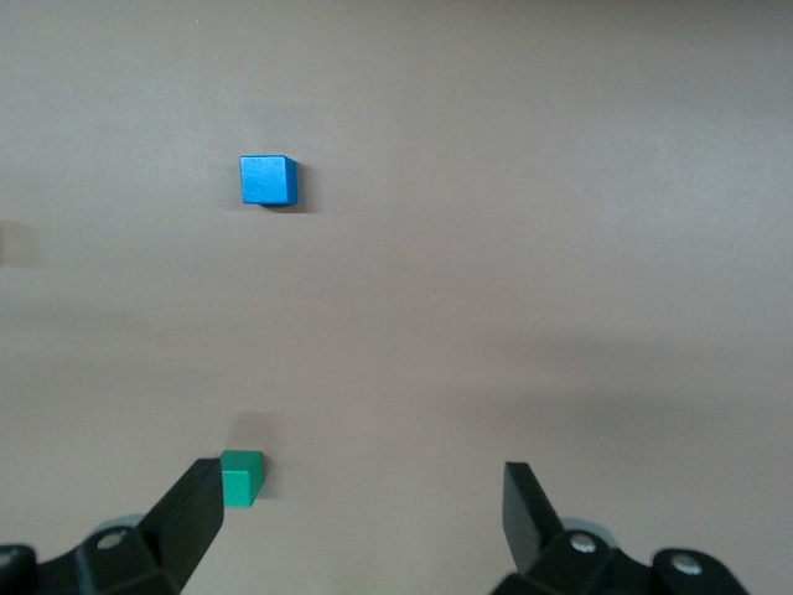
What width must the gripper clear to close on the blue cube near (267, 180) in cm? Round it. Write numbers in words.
Six centimetres.
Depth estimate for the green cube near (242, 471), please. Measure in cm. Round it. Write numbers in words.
Fifty-seven centimetres.
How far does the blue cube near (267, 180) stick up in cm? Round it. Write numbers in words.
Five centimetres.
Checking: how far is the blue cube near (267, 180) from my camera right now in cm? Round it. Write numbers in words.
Fifty centimetres.
